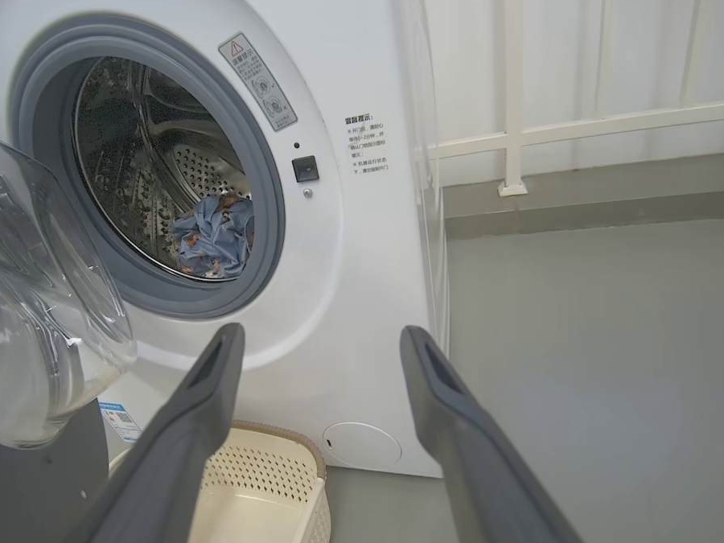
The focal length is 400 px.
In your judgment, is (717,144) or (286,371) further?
(717,144)

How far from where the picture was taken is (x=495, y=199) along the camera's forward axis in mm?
1069

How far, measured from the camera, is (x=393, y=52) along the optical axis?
0.276 meters

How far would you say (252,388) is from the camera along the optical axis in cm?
48.4

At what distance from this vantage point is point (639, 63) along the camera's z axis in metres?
0.927

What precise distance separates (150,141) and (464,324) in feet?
2.231

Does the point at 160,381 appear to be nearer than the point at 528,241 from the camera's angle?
Yes

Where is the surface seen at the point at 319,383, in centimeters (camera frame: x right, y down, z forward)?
(-4.8, 13.0, 45.5)

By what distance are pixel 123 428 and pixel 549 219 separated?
1.031 metres

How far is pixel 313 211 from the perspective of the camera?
36.3 cm

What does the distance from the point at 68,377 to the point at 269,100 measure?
255mm

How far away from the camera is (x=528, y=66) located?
95.8cm

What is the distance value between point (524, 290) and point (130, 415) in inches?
30.91

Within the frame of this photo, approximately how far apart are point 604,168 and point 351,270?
3.389 ft

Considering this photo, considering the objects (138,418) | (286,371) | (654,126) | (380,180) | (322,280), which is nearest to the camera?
(380,180)

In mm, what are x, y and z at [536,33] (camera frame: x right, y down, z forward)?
(395, -539, 923)

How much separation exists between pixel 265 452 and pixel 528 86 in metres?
0.981

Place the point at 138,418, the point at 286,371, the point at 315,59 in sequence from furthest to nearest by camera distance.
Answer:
the point at 138,418
the point at 286,371
the point at 315,59

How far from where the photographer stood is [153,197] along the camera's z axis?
0.658 m

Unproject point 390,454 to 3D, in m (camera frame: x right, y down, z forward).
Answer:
(0.036, 0.228, 0.495)

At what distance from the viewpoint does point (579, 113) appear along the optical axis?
39.18 inches

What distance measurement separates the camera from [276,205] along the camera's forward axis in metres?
0.367

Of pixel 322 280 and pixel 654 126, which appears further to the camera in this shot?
pixel 654 126
